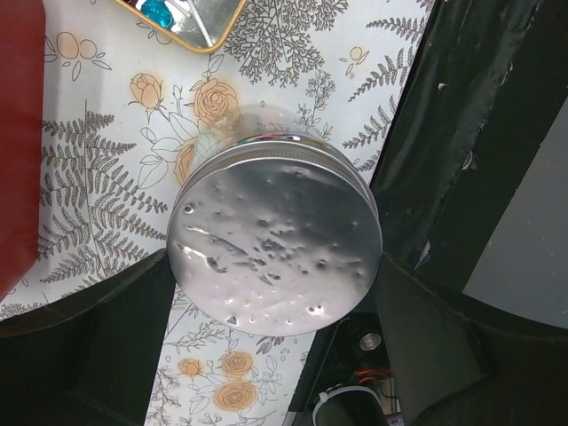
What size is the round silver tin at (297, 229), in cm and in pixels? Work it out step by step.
Physical size ≈ 8.1 cm
Endpoints: (170, 262), (377, 210)
Size in the image = √((377 − 170)² + (262 − 210)²) = 213 px
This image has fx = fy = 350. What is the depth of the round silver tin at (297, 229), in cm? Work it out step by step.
Distance = focal length × physical size / size in the image = 350 × 8.1 / 213 = 13.3 cm
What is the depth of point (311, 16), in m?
0.197
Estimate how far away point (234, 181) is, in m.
0.120
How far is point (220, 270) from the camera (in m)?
0.136
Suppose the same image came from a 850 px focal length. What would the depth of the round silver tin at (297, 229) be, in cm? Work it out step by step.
Distance = focal length × physical size / size in the image = 850 × 8.1 / 213 = 32.3 cm
